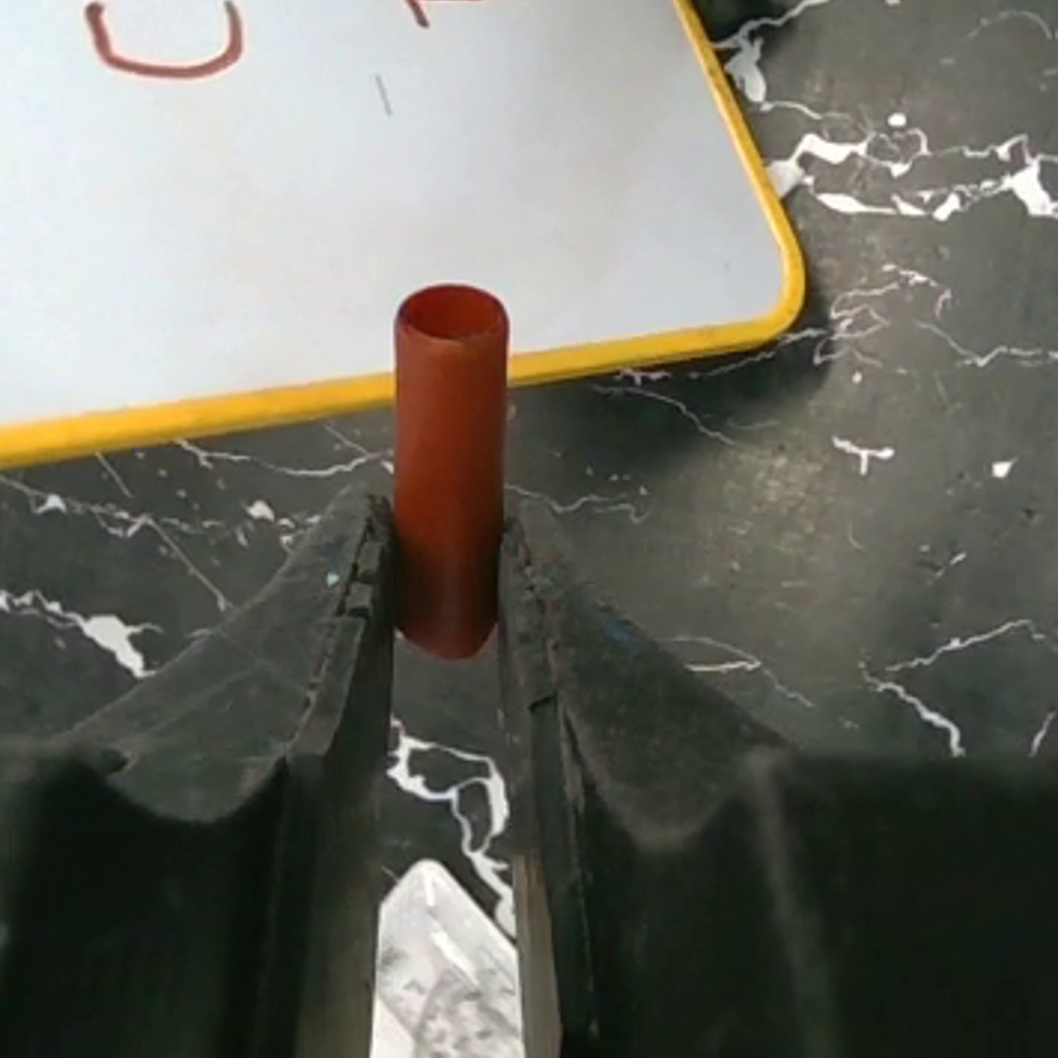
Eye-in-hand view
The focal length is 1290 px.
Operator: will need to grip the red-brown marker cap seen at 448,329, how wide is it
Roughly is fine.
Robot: About 1 centimetre, judging by the image.
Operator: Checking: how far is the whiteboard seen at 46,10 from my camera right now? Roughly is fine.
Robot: It's about 25 centimetres away.
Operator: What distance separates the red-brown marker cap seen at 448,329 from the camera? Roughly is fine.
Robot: It's 12 centimetres away.
